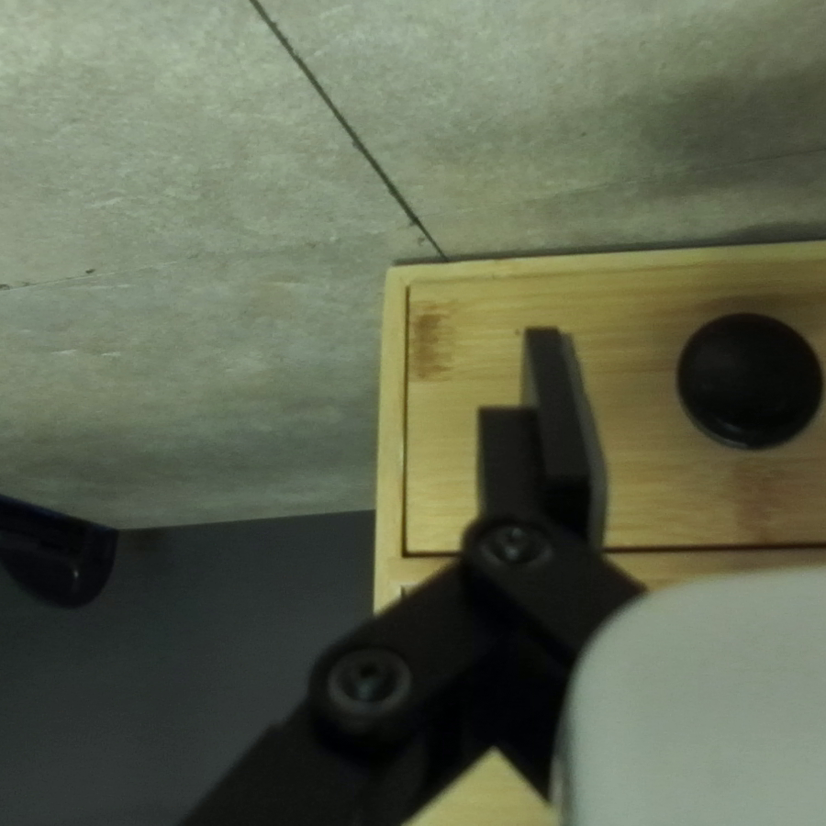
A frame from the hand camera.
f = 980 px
the round black knob at pixel (751, 370) physical width (m): 0.03
